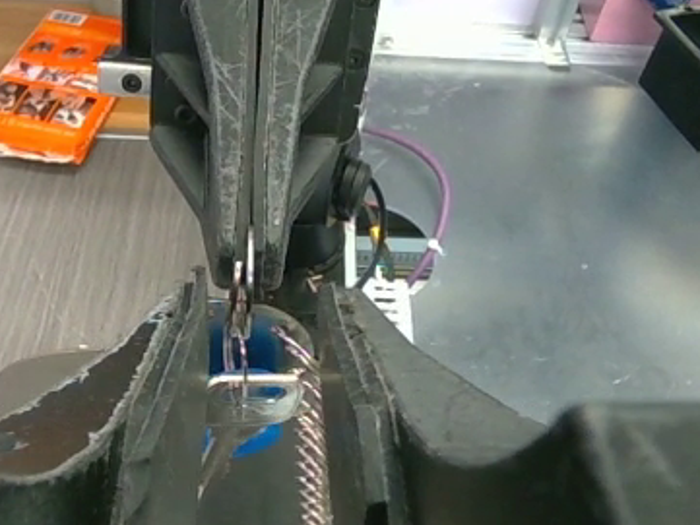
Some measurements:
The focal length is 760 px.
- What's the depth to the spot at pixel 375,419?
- It's about 8.4 cm away.
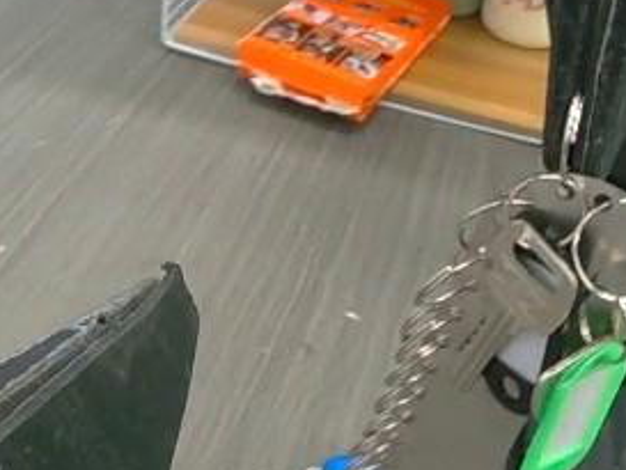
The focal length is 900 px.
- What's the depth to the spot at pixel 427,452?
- It's about 22.0 cm away.
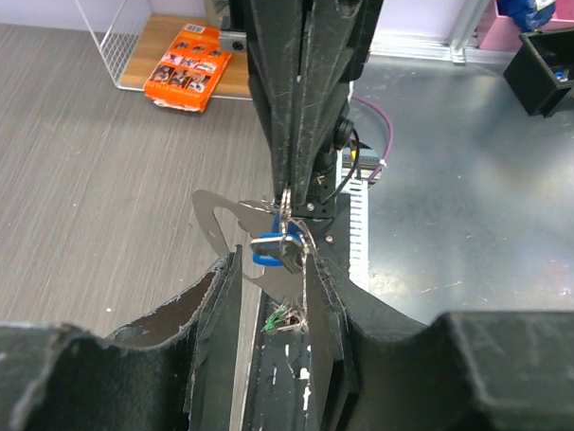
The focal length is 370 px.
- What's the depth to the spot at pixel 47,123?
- It's about 60.4 cm away.
